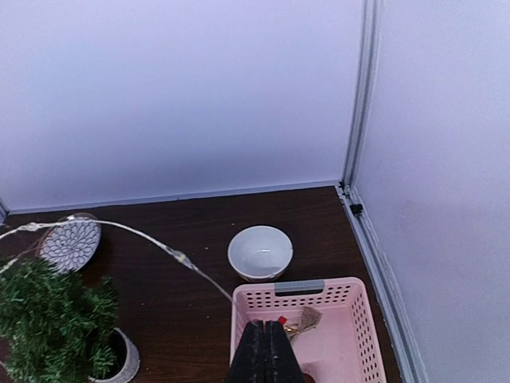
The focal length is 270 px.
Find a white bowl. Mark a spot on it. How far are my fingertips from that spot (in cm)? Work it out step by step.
Where the fingertips would meet: at (263, 334), depth ≈ 9.2 cm
White bowl: at (260, 249), depth ≈ 52.7 cm
Ahead = object depth - fingertip depth = 52.7 - 9.2 = 43.5 cm
Right of the fingertips ≈ 0.2 cm
Down from the fingertips ≈ 6.4 cm
Total distance = √(ahead² + right² + down²) = √(43.5² + 0.2² + 6.4²) = 44.0 cm
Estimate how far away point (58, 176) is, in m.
0.642
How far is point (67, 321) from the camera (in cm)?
22.0
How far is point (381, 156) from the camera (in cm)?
54.1
